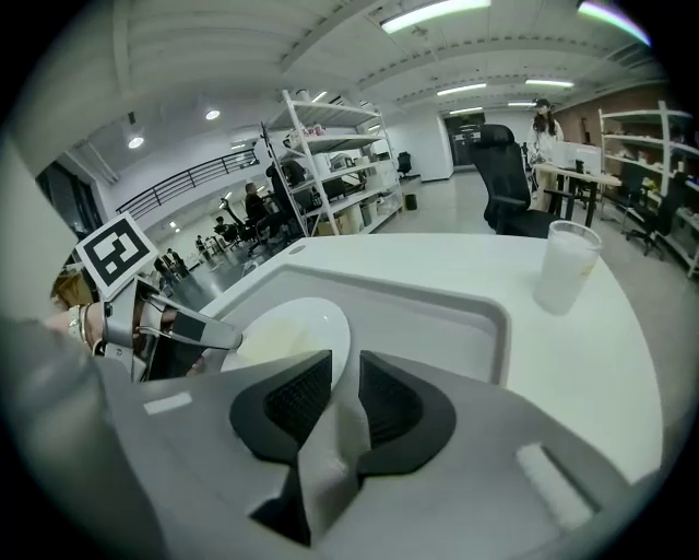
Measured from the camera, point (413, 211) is 8.3 feet away.
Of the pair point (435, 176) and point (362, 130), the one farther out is point (435, 176).
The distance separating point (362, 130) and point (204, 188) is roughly 16.4 feet.
